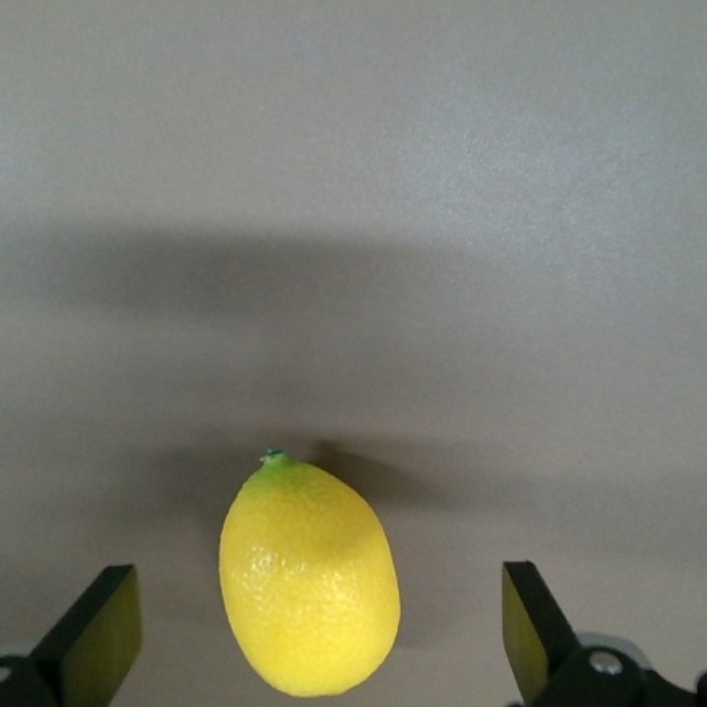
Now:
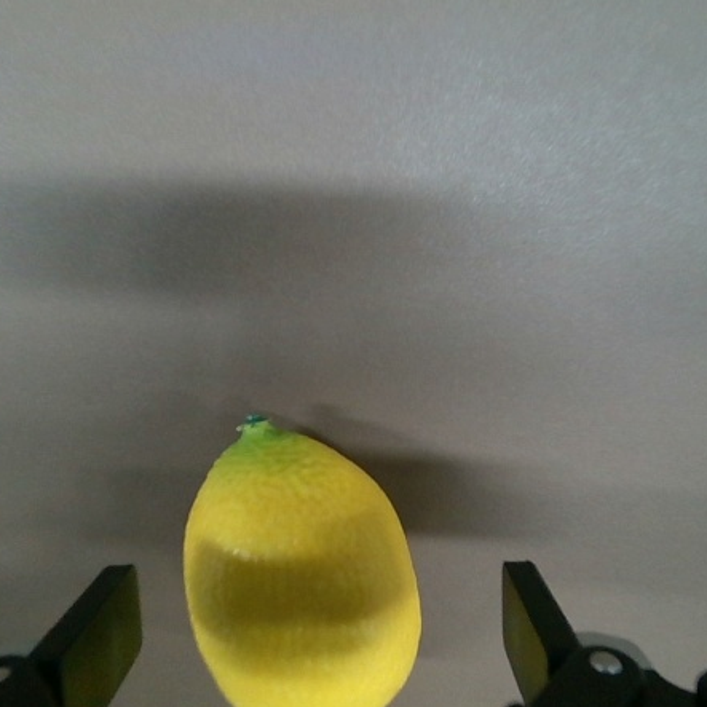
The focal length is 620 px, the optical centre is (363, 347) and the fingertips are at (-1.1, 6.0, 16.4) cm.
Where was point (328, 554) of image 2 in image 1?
[330, 553]
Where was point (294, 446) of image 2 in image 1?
[303, 472]
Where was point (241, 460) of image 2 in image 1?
[264, 483]
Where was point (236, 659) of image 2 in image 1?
[259, 632]
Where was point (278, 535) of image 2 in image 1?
[293, 537]
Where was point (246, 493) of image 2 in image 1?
[268, 507]
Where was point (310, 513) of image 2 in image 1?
[316, 521]
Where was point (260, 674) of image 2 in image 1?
[278, 642]
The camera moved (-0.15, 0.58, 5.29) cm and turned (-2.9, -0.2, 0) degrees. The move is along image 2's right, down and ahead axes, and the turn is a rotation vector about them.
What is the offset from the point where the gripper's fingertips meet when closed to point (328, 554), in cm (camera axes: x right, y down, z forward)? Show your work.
Match in image 1: (330, 553)
Lens distortion: small
With the camera's turn undone = (330, 553) rotated by (2.9, 0.2, 0) degrees = (333, 519)
Disparity in y = 519 − 554 = -35 px
Pixels from centre = 519 − 347 = 172 px
Depth = (focal length × move down − pixels from centre × move ahead) / disparity = (620 × 0.58 − 172 × 5.29) / (-35) = (359.6 − 909.88) / (-35) = -550.28 / (-35) = 15.7 cm
Right of the camera = (x − centre x) × depth / focal length = (328 − 363) × 15.7 / 620 = -0.9 cm
Down from the camera = (y − centre y) × depth / focal length = (554 − 347) × 15.7 / 620 = 5.2 cm
From the fingertips = (right, down, depth) − fingertips = (-0.9, 5.2, 15.7) − (-1.1, 6.0, 16.4) = (0.2, -0.8, -0.7) cm
If I closed now, would that point be between the fingertips? yes
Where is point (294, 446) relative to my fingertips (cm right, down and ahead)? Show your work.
Match in image 1: (303, 472)
Lens distortion: small
With the camera's turn undone = (303, 472) rotated by (2.9, 0.2, 0) degrees = (306, 440)
Disparity in x = 306 − 294 = 12 px
Pixels from centre = 306 − 363 = -57 px
Depth = (focal length × move right − pixels from centre × move ahead) / disparity = (620 × (-0.15) − (-57) × 5.29) / 12 = (-93 − (-301.53)) / 12 = 208.53 / 12 = 17.4 cm
Right of the camera = (x − centre x) × depth / focal length = (294 − 363) × 17.4 / 620 = -1.9 cm
Down from the camera = (y − centre y) × depth / focal length = (446 − 347) × 17.4 / 620 = 2.8 cm
From the fingertips = (right, down, depth) − fingertips = (-1.9, 2.8, 17.4) − (-1.1, 6.0, 16.4) = (-0.8, -3.2, 1.0) cm
If I closed now, would that point be between the fingertips? no
